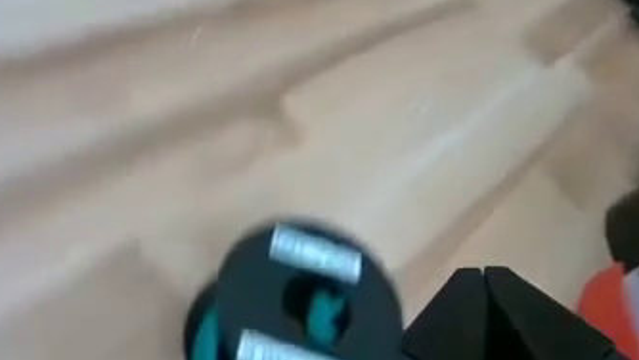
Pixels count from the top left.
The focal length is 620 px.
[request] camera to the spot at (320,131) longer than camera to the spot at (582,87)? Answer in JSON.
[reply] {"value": false}
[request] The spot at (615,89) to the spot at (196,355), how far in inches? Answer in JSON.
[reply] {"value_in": 17.5}
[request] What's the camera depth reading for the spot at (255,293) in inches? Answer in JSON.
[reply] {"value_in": 7.9}
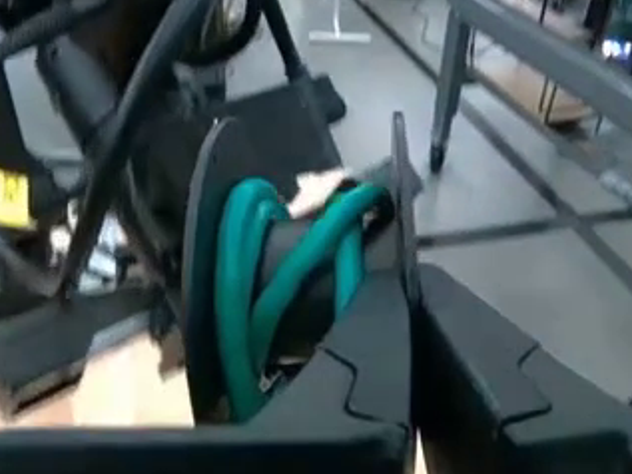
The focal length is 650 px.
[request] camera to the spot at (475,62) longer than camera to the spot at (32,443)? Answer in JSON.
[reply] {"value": true}
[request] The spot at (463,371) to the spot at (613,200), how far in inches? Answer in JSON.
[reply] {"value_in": 98.4}
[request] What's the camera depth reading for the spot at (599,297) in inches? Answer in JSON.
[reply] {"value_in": 74.5}
